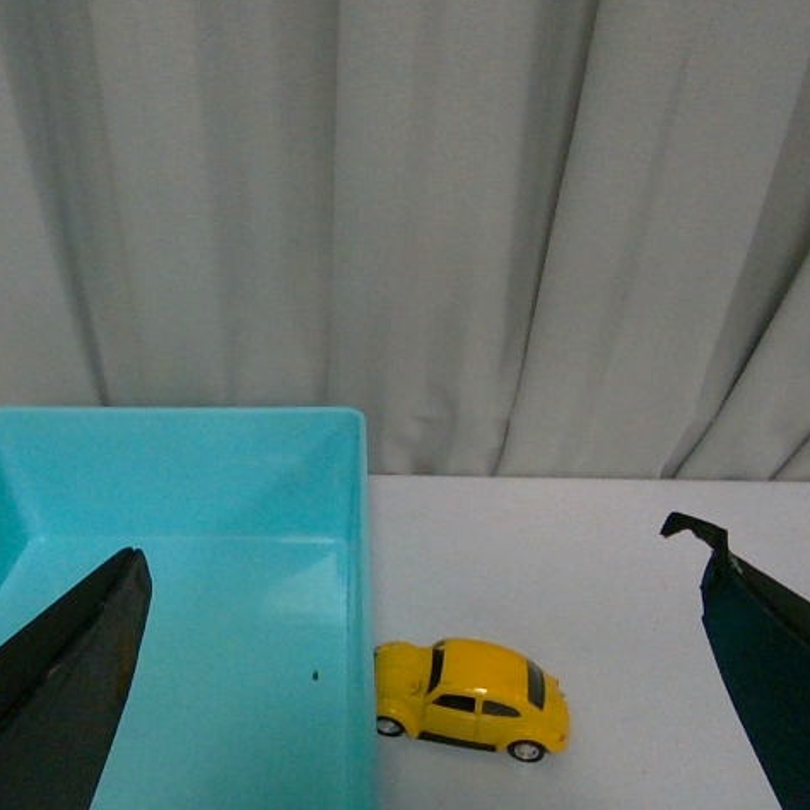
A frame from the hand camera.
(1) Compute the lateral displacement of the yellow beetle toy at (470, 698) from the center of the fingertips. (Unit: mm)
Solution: Right by 51 mm
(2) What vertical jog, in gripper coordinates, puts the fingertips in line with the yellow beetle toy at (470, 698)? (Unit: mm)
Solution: Down by 219 mm
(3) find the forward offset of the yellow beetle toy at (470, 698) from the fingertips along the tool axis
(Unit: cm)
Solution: 14.0 cm
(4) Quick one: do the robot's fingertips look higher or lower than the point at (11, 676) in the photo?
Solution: Higher
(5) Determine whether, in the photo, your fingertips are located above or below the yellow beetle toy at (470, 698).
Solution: Above
